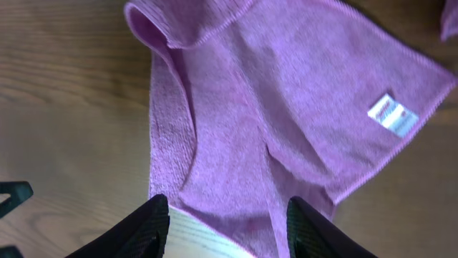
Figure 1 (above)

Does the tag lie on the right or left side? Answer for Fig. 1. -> right
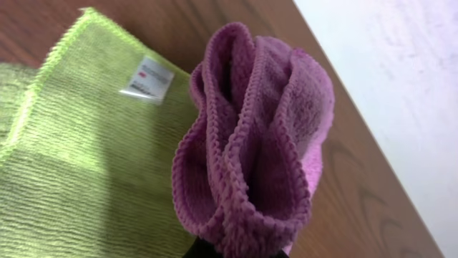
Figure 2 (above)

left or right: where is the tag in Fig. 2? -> left
